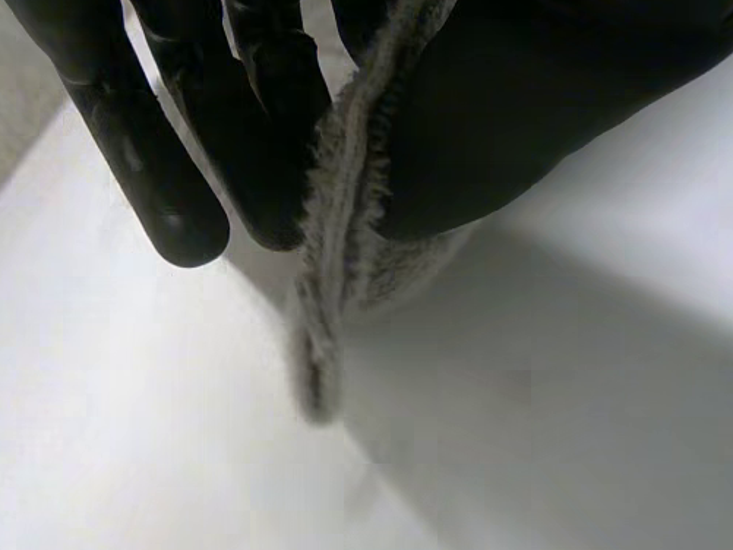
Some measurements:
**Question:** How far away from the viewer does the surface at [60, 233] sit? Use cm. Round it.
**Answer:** 42cm

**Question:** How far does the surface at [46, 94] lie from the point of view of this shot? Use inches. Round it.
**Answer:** 22in

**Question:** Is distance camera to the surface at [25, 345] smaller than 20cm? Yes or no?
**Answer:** no

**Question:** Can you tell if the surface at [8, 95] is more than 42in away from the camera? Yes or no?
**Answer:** no

